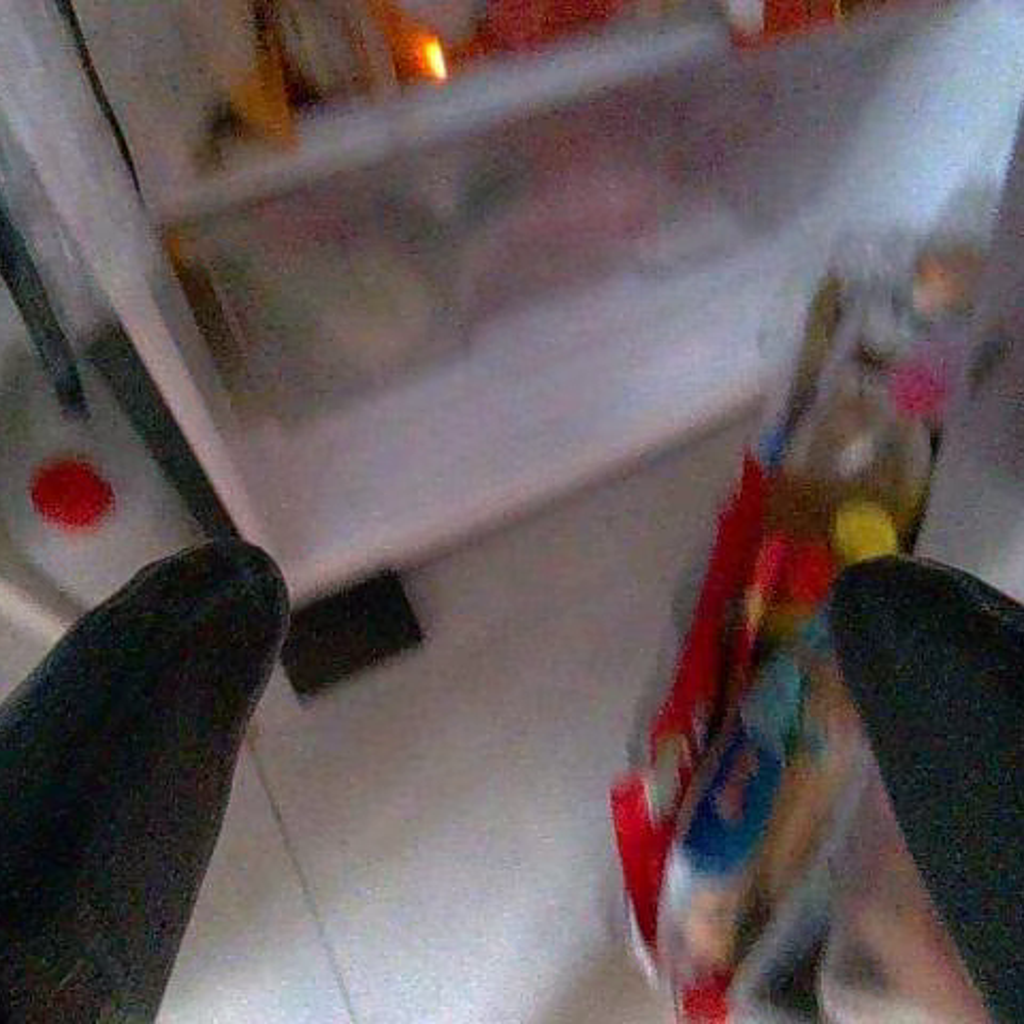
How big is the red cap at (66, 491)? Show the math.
Actual span ≈ 4.6 cm
Opposite edges: (40, 465), (97, 522)
Span in the image = √((97 − 40)² + (522 − 465)²) = 81 px
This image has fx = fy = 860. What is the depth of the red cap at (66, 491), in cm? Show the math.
Depth = focal length × actual span ÷ span in the image = 860 × 4.6 ÷ 81 = 48.8 cm
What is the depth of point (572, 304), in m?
0.703
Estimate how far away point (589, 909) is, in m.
0.651
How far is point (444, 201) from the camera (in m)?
0.554
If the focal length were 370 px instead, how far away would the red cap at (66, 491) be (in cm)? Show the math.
Depth = focal length × actual span ÷ span in the image = 370 × 4.6 ÷ 81 = 21.0 cm
